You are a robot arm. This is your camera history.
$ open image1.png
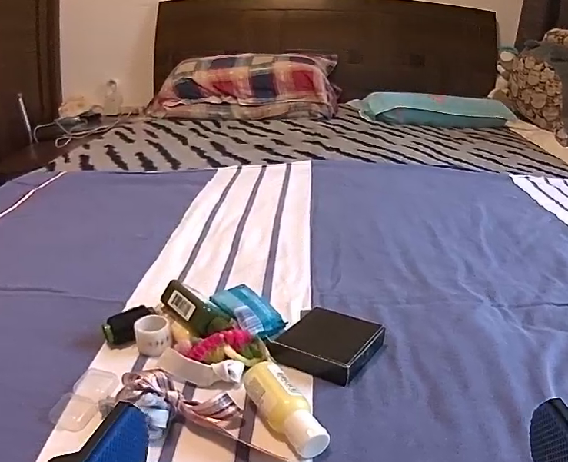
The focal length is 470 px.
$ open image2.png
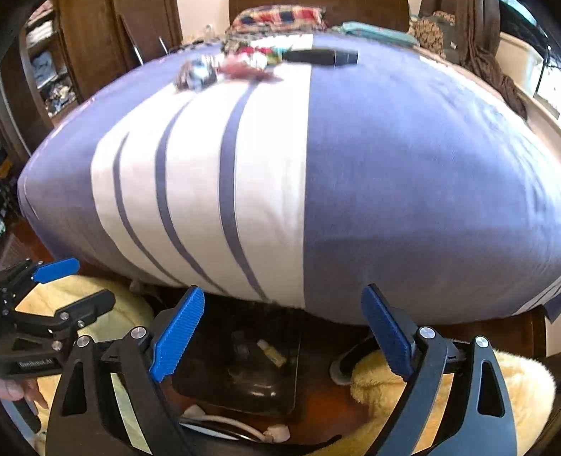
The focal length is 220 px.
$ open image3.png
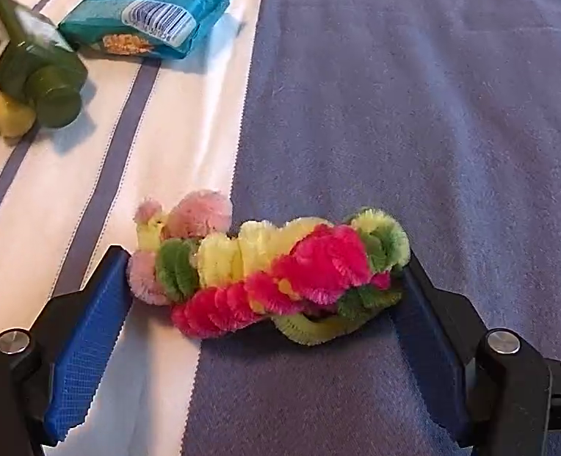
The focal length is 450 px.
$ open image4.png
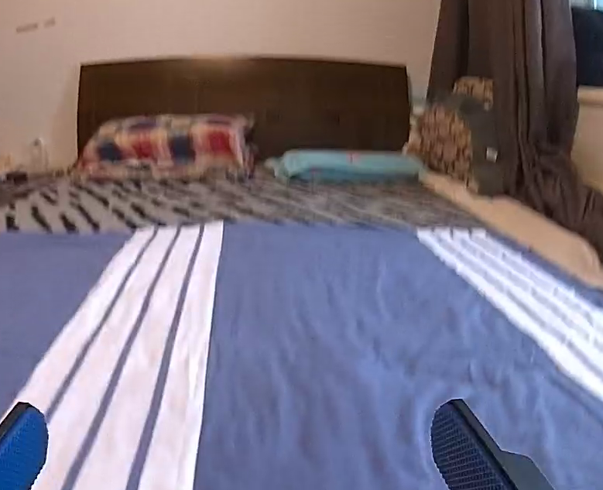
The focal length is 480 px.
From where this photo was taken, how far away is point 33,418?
Around 3.7 inches.

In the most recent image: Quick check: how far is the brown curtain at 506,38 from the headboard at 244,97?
Around 43.8 inches.

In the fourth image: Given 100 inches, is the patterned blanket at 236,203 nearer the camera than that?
Yes.

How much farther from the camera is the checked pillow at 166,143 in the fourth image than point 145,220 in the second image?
59.7 inches.

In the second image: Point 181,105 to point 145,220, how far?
Around 4.2 inches.

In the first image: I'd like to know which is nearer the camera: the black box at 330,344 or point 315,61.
The black box at 330,344.

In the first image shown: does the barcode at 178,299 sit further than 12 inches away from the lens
Yes.

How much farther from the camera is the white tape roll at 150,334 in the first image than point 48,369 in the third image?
13.0 inches.

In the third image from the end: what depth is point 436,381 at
Around 1.6 inches.

